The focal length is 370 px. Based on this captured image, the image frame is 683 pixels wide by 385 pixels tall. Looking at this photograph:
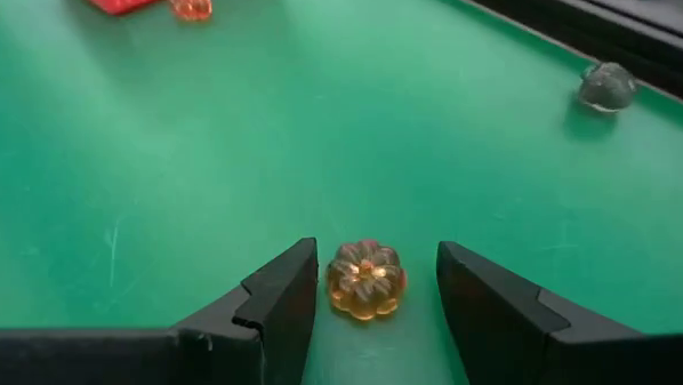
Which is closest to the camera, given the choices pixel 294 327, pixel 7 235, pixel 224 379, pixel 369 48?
pixel 224 379

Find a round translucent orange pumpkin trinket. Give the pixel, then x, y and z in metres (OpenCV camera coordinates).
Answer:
[364,279], at (0.007, 0.024, 0.103)

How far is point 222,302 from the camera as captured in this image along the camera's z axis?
0.224 ft

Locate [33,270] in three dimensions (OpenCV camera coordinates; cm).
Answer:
(-10.0, 2.5, 11.9)

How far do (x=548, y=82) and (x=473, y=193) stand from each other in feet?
0.261

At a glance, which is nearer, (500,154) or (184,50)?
(500,154)

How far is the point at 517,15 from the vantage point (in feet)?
0.671

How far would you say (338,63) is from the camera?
0.609ft

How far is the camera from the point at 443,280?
0.319 feet

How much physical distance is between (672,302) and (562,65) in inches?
4.63

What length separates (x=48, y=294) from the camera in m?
0.114

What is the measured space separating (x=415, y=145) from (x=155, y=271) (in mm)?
102

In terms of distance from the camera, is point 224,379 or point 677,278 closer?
point 224,379

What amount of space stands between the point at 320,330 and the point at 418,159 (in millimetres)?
73

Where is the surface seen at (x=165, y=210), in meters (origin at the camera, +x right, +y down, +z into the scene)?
(-0.063, 0.007, 0.132)

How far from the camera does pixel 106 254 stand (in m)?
0.122

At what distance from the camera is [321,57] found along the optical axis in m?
0.189

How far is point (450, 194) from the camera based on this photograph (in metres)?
0.130
